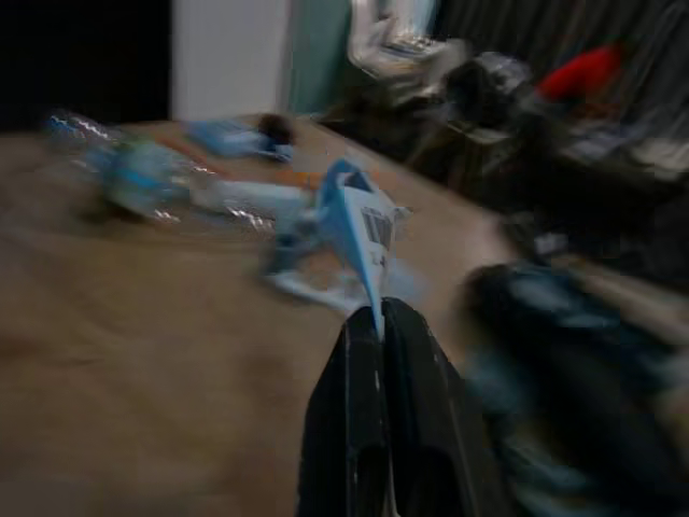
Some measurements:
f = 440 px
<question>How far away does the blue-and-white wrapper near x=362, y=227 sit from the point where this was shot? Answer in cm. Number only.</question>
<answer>11.5</answer>
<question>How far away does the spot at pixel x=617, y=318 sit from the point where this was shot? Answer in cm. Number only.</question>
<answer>33.7</answer>
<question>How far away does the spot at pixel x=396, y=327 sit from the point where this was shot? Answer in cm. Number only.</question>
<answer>8.7</answer>
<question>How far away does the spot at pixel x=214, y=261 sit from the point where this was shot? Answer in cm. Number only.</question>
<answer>36.1</answer>
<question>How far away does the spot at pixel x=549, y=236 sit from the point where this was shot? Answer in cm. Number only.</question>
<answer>48.6</answer>
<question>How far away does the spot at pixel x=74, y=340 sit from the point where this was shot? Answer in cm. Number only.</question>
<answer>26.5</answer>
